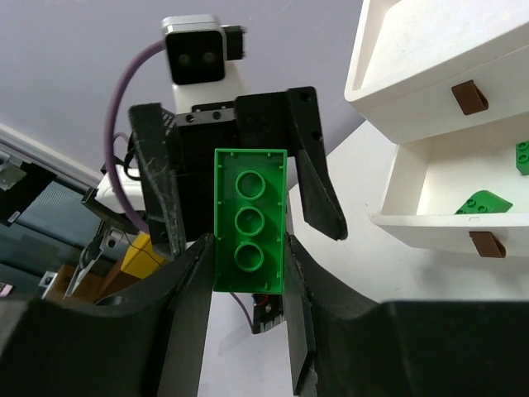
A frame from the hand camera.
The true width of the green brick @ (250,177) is 30mm.
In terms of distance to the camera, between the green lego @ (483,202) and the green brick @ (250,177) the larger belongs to the green lego.
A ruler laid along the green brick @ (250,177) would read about 62mm.
